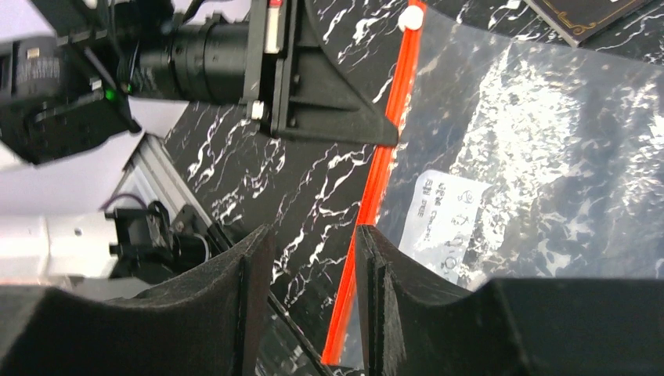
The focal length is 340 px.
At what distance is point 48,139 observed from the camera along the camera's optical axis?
227mm

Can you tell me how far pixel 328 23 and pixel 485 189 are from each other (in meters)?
0.34

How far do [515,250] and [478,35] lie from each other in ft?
0.79

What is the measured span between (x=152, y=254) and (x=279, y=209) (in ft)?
0.54

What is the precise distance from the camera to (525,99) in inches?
13.37

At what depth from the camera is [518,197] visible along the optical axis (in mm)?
322

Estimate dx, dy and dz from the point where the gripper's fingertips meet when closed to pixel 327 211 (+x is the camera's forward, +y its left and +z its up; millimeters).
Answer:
(277, -2, -7)

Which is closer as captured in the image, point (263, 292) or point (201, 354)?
point (201, 354)

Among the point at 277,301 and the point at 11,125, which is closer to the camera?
the point at 11,125

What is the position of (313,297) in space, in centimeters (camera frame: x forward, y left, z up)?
(40.9, 2.3, -12.7)

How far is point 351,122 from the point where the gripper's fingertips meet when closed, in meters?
0.11

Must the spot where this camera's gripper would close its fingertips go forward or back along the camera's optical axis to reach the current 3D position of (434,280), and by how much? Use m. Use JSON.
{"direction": "back", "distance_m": 0.065}

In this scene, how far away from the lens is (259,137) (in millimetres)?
520

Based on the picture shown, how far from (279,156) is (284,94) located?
10.83 inches

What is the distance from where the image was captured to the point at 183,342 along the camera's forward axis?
61 mm

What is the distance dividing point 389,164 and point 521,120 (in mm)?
187

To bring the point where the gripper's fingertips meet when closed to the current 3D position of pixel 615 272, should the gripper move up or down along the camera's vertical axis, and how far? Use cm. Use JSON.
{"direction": "down", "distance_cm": 4.9}

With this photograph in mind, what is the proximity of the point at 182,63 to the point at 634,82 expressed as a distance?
0.38 m

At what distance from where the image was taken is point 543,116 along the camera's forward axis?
328 mm

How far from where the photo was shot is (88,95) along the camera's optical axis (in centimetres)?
22.1

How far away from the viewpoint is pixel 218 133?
22.53 inches

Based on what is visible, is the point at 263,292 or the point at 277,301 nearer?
the point at 263,292

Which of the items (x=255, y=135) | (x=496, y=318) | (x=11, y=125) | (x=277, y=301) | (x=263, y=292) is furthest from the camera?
(x=255, y=135)

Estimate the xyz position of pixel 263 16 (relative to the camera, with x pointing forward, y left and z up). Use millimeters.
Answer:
(210, 43, 109)

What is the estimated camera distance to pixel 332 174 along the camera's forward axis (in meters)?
0.44

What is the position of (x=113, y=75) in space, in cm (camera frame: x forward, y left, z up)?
(23.0, 15.0, 7.9)

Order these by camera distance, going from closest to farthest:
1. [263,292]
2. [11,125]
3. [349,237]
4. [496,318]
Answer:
1. [496,318]
2. [263,292]
3. [11,125]
4. [349,237]
